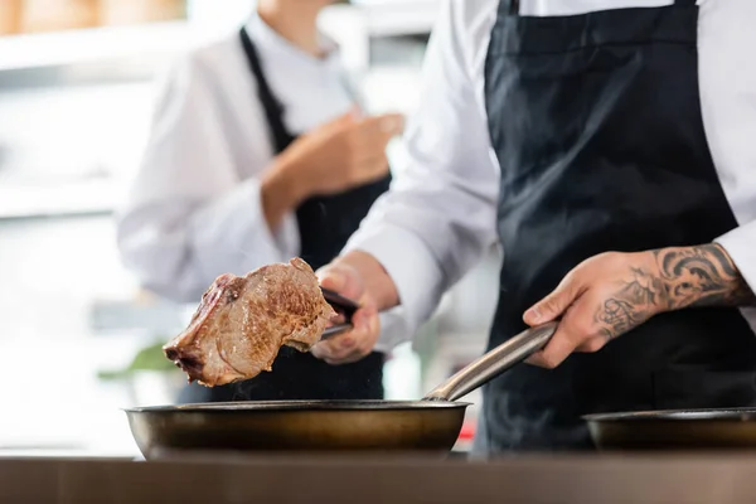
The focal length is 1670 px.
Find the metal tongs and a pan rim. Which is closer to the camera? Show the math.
Metal tongs: pixel (339, 309), depth ≈ 173.3 cm
Pan rim: pixel (294, 407), depth ≈ 129.8 cm
Depths: 129.8 < 173.3
Answer: pan rim
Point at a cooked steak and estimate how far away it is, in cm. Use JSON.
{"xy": [251, 323], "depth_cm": 147.3}
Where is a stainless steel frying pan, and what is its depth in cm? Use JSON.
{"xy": [330, 413], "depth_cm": 128.3}
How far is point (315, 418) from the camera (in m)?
1.284
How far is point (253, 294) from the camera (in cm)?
147.8
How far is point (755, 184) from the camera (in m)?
1.774
